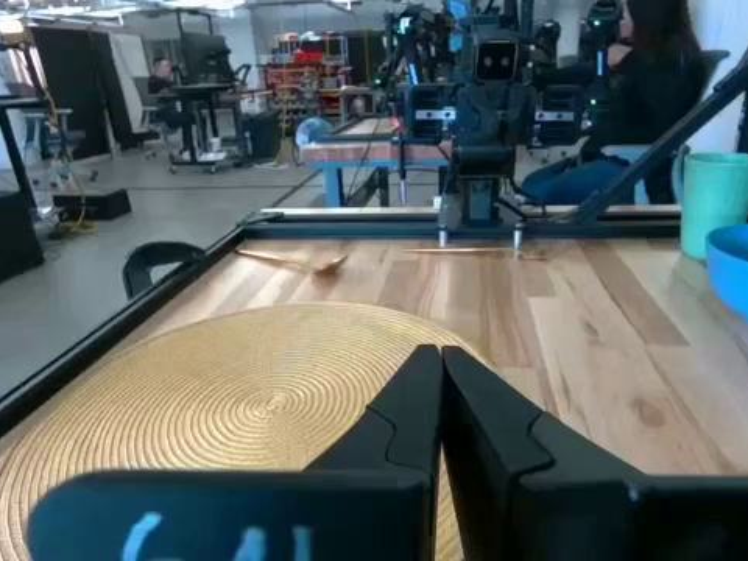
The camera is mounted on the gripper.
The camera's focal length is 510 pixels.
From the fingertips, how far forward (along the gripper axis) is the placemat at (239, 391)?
0.271 metres more.
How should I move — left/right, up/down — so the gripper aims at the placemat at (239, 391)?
Slide 0.147 metres left and 0.173 metres down.
